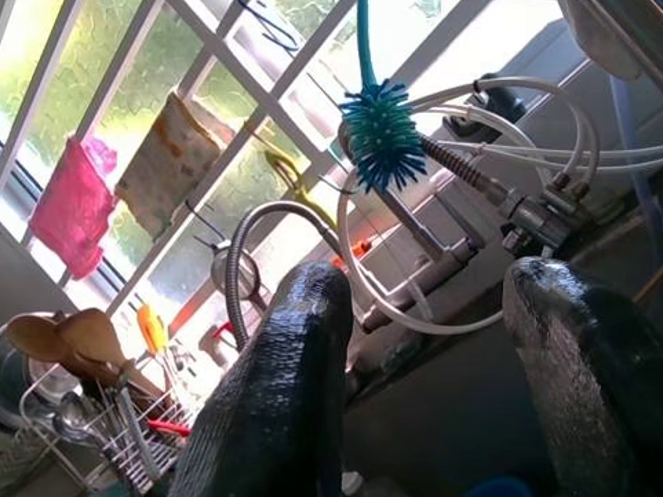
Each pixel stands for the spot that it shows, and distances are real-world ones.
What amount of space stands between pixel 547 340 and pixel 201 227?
795mm

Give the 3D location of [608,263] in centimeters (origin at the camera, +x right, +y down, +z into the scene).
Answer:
(26.0, 1.4, 48.7)

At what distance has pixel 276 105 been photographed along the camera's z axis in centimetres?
68.9

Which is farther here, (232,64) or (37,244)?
(37,244)

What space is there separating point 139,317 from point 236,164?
28.8cm

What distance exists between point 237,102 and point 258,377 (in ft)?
2.364

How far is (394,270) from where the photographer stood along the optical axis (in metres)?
0.677

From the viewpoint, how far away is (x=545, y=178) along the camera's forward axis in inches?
19.26

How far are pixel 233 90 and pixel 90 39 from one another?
0.295m

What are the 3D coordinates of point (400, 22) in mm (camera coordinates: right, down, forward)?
(79, -260, 612)

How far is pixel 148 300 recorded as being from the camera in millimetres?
962

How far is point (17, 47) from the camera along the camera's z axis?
92.7 cm

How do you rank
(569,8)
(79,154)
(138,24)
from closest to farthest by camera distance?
(569,8), (138,24), (79,154)

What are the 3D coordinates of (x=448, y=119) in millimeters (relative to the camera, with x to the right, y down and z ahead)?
(139, -154, 632)

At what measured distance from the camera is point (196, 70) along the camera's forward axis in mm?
737

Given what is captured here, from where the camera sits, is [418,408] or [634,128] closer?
[634,128]

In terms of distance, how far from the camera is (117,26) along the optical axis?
2.723ft

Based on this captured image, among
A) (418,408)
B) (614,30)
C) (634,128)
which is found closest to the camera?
(614,30)

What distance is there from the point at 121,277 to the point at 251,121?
46.8 cm

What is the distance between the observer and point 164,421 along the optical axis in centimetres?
83.4

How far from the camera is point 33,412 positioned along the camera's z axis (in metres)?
0.822

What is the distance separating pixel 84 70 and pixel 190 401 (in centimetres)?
55.9

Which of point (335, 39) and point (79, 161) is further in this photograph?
point (79, 161)
